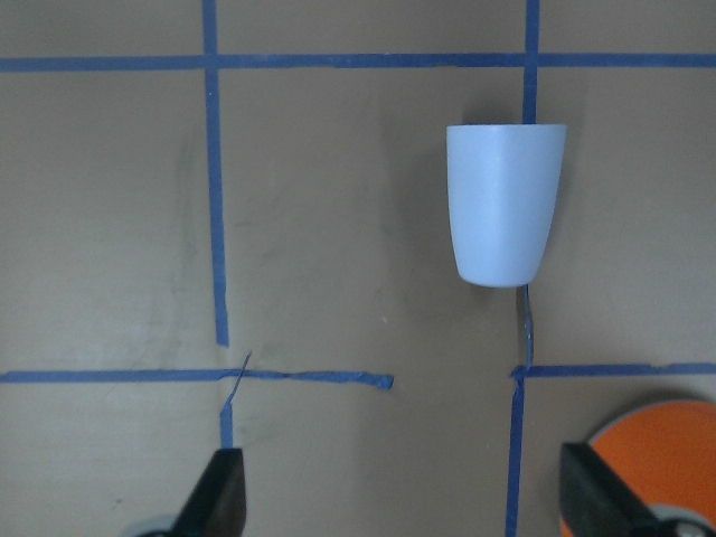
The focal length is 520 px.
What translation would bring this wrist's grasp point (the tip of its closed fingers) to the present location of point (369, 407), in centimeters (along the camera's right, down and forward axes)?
(-0.4, 5.4, 26.4)

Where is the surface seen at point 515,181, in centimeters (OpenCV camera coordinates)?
(9.8, -5.6, 32.7)

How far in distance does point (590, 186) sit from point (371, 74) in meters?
0.19

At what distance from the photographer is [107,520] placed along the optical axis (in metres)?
0.44

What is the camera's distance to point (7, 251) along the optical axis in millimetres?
402

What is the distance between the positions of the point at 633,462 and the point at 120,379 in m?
0.41

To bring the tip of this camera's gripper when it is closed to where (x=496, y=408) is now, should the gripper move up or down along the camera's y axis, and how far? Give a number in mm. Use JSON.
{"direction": "down", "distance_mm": 56}

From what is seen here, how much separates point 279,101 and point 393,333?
0.652ft

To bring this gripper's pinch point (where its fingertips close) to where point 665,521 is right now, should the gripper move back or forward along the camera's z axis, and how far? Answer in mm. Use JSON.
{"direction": "back", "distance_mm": 54}

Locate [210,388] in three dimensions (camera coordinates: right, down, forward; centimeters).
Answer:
(-12.0, 9.6, 42.0)

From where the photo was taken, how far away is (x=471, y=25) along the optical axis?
14.99 inches

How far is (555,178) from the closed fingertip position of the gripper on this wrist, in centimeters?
24.1

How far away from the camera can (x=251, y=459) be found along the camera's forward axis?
43.0 centimetres

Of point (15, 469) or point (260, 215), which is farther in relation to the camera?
point (15, 469)

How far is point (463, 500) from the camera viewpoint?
0.44 metres

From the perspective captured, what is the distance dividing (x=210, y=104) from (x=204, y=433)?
0.855ft

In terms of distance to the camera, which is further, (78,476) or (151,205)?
(78,476)

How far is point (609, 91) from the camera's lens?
38.9 centimetres

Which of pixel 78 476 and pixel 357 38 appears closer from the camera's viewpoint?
pixel 357 38

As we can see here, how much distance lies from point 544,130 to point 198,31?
0.834 feet

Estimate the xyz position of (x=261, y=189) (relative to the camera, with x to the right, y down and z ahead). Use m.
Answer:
(-0.075, -0.061, 0.397)

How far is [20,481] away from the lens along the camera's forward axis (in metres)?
0.43

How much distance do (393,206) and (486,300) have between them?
10.5 centimetres

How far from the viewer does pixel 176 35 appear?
1.244ft

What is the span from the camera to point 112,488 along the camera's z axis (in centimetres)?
43.2
